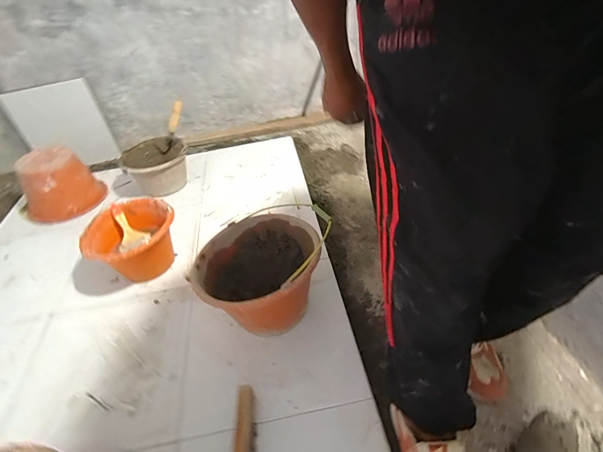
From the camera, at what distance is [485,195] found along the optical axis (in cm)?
40.6

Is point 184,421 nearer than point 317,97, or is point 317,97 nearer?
point 184,421

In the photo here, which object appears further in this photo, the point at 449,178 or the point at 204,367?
the point at 204,367

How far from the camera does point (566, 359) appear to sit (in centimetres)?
73.4

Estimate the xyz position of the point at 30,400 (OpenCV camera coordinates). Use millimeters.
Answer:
(-618, 398, 768)

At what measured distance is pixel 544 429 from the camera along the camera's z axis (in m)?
0.622

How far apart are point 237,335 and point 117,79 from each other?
4.745 feet

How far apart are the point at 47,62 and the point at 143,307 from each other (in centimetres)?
140.0

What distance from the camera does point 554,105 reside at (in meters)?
0.371

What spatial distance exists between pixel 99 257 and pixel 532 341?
1.094m

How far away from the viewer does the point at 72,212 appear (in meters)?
1.295

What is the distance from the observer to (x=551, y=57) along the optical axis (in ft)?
1.177

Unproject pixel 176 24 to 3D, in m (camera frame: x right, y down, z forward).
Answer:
(-0.569, -0.919, 1.531)

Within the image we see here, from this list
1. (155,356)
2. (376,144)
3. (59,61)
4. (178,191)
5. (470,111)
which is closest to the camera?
(470,111)

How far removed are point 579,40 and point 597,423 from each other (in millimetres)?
693

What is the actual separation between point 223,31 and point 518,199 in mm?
1599

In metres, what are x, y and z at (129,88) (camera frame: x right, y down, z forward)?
(-0.853, -0.685, 1.670)

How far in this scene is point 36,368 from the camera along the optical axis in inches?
32.75

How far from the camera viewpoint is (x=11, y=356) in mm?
864

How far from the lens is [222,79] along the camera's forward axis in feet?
5.638

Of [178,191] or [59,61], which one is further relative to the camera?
[59,61]

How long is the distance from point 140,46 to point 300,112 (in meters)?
0.835

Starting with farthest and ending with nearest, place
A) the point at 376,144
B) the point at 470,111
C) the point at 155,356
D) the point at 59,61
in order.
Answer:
1. the point at 59,61
2. the point at 155,356
3. the point at 376,144
4. the point at 470,111
